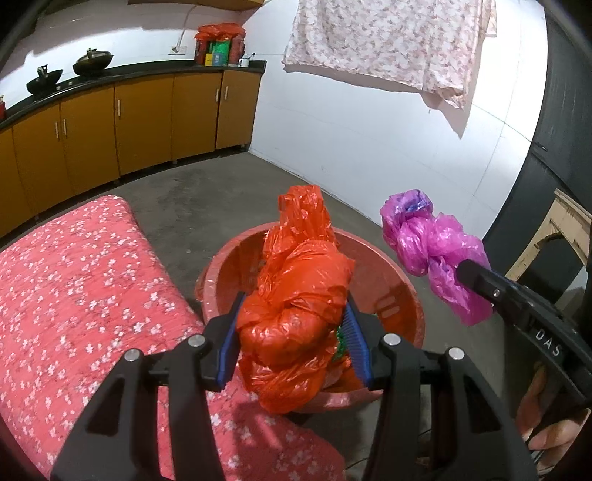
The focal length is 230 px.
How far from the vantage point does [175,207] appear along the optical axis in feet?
3.740

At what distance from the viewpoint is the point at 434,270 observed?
0.467ft

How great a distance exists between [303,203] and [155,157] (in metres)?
1.632

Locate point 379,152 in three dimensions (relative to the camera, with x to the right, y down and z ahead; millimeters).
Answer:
(486, -514, 1175)

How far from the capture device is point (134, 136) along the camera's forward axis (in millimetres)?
1076

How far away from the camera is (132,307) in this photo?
0.603ft

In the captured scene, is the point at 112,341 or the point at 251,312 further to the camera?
the point at 112,341

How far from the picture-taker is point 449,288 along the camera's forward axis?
0.132 m

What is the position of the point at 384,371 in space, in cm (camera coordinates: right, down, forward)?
(2.9, 4.3, 6.2)

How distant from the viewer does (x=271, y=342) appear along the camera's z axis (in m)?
0.082

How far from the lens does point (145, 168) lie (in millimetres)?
1396

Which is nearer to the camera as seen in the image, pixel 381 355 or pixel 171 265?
pixel 381 355

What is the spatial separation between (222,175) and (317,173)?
0.675m

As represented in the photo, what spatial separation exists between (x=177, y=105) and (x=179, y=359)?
5.413ft

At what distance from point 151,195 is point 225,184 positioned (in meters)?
0.500

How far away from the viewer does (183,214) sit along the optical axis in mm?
1114

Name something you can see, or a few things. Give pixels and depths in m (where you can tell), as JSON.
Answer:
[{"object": "crumpled orange plastic bag", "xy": [296, 307], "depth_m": 0.092}, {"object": "round red plastic basin", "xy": [407, 296], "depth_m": 0.283}, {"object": "red floral-patterned cloth", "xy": [74, 296]}]

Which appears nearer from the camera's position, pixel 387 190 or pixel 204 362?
pixel 204 362
